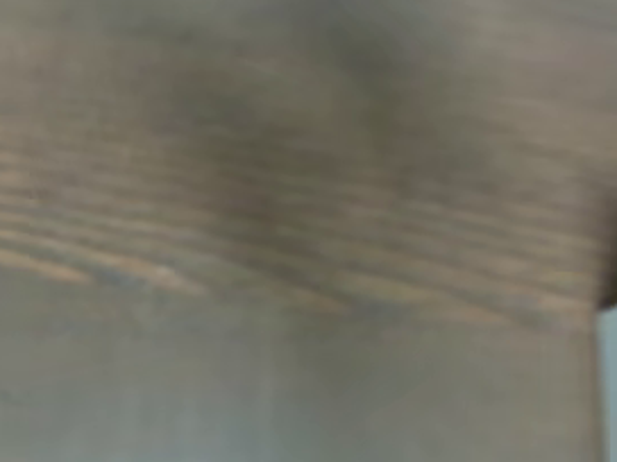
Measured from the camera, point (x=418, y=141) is 41.6 centimeters away.
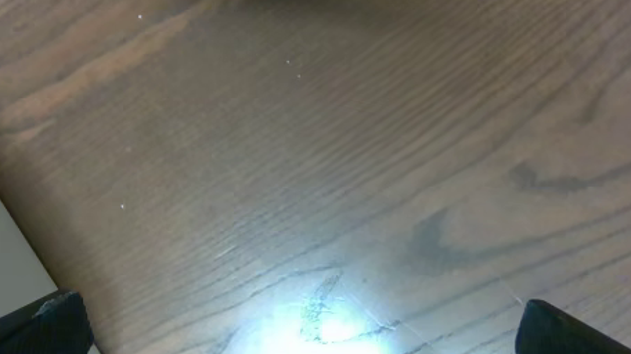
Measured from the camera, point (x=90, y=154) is 28.9 centimeters away.
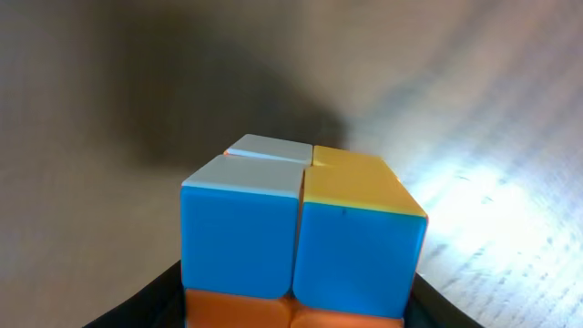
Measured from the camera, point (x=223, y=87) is 12.1 centimeters away.
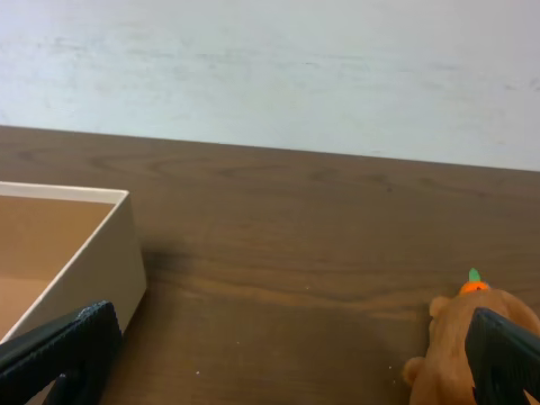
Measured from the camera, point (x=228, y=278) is 35.2 centimeters away.
